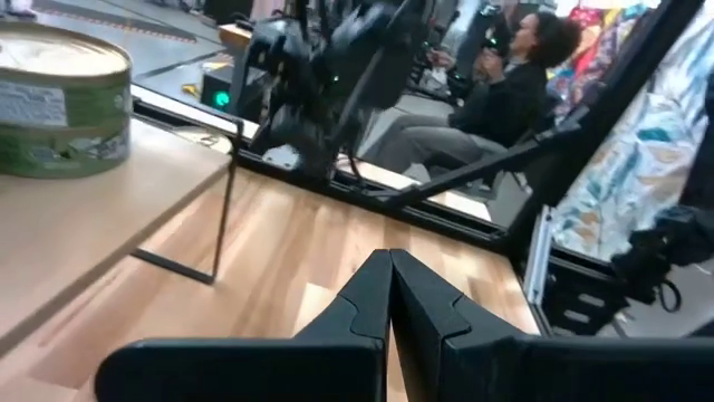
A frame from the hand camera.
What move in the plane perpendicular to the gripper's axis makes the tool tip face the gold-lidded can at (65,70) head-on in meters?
0.169 m left / 0.057 m up
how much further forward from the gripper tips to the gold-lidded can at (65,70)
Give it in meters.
0.108 m
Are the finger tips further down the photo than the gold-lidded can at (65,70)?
yes
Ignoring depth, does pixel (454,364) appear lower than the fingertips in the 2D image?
yes
